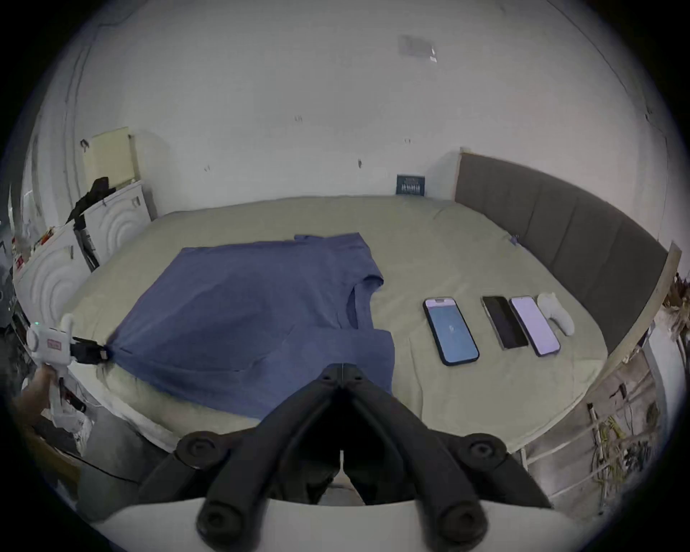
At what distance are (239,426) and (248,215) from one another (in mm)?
870

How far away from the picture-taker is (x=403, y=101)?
822mm

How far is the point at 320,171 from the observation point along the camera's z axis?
1.071m

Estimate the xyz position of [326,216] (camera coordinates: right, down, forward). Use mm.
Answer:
(-75, -236, 784)

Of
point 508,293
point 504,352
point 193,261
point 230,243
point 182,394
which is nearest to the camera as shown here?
point 182,394

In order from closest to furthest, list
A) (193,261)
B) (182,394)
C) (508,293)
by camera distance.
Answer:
(182,394)
(508,293)
(193,261)

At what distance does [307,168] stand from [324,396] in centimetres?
120.6

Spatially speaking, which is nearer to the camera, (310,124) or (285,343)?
(285,343)

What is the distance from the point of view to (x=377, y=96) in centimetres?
81.6

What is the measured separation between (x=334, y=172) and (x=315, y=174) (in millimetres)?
109

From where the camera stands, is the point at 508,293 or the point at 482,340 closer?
the point at 482,340

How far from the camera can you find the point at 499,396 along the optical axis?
0.221m

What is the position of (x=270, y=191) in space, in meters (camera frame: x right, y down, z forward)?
(-0.454, -0.517, 1.122)

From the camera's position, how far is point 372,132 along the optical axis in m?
0.942

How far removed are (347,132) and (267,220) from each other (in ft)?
2.215

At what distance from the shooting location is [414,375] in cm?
27.4

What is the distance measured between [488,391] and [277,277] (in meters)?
0.451

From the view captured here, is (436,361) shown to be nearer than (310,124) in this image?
Yes

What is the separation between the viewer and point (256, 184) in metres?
1.092

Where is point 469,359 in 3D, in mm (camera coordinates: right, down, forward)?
(205, 137, 279)

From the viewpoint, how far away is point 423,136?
3.078 feet

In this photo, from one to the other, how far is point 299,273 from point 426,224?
0.517m

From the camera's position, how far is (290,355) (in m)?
0.282
